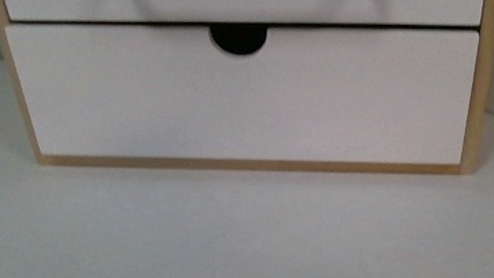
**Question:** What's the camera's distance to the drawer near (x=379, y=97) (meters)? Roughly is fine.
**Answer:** 0.39 m.

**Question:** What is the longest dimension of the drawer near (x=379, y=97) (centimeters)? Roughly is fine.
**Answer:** 32 cm.

